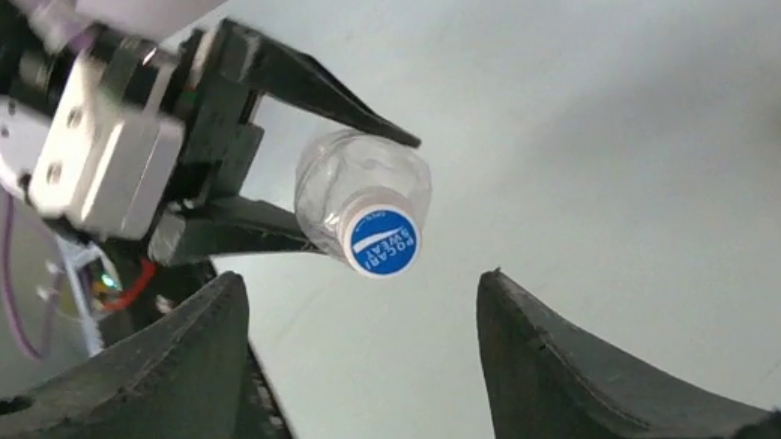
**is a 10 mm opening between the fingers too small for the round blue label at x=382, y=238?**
yes

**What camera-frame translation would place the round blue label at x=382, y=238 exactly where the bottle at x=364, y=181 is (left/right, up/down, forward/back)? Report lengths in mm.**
7 mm to the left / 22 mm up / 34 mm forward

